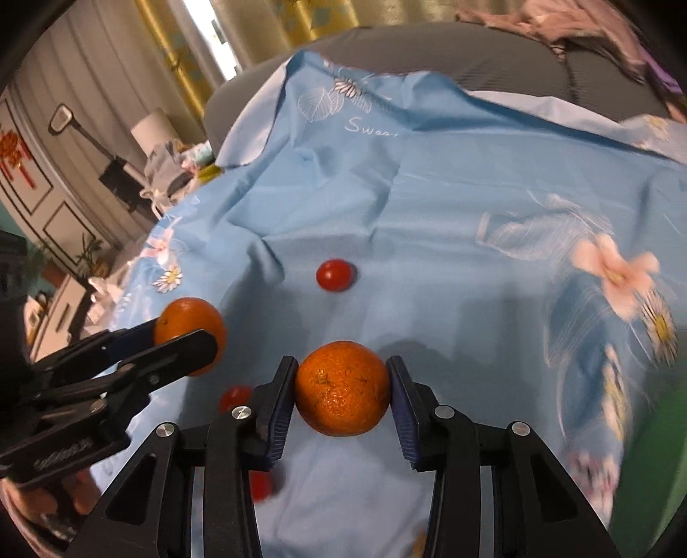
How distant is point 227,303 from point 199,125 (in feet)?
3.705

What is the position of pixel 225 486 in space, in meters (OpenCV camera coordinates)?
(-0.028, 0.045, 0.046)

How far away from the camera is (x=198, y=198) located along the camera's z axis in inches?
16.65

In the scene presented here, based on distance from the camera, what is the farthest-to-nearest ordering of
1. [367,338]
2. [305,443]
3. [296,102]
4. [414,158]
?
[296,102] → [414,158] → [367,338] → [305,443]

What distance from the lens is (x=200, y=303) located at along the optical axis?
13.0cm

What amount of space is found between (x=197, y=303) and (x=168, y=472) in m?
0.097

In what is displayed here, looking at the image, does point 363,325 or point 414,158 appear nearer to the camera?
point 363,325

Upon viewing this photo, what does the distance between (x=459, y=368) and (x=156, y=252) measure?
0.453 meters

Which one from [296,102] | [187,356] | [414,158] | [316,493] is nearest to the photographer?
[187,356]

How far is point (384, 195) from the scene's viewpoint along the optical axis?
24.0 centimetres

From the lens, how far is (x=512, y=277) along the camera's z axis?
0.163m

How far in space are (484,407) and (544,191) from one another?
0.750 feet

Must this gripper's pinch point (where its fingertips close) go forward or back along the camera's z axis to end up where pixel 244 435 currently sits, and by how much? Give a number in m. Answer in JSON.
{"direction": "back", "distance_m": 0.060}

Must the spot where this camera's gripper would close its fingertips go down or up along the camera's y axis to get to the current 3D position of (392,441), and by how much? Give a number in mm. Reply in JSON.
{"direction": "down", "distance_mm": 51}

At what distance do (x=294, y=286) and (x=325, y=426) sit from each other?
15.5cm

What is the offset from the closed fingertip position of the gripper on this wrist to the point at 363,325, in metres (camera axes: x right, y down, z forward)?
(0.014, -0.015, 0.061)

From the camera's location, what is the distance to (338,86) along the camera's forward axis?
341 mm

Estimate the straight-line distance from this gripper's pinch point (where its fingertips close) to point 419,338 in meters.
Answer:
0.066

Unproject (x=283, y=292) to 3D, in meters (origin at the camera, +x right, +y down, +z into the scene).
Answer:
(-0.052, -0.002, 0.231)

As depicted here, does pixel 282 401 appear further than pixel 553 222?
No

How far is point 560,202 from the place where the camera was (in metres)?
0.187

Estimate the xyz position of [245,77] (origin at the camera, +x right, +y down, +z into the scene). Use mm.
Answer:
(-204, -461, 392)

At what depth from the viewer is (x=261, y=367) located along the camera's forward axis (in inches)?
7.64

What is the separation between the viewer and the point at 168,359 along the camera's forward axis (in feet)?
0.310

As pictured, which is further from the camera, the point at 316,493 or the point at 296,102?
the point at 296,102

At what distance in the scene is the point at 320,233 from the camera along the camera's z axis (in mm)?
219

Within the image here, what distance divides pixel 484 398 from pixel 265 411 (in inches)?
4.99
